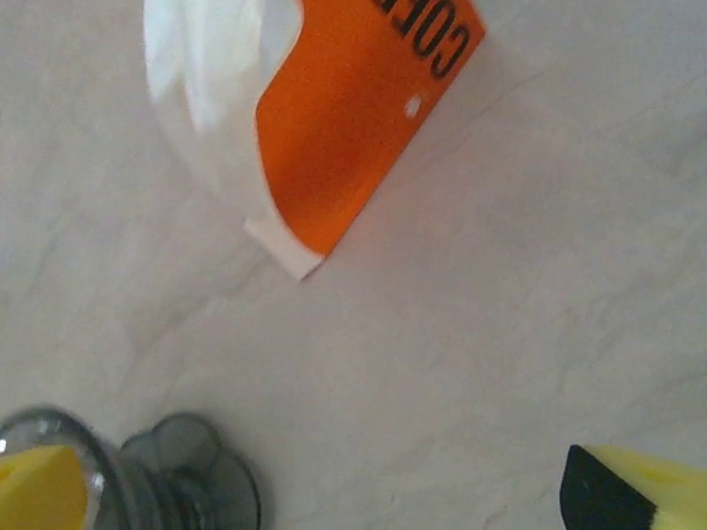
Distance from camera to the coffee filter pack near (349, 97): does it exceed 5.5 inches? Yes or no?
Yes
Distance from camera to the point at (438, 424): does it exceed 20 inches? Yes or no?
No
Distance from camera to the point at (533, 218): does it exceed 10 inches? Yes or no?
No
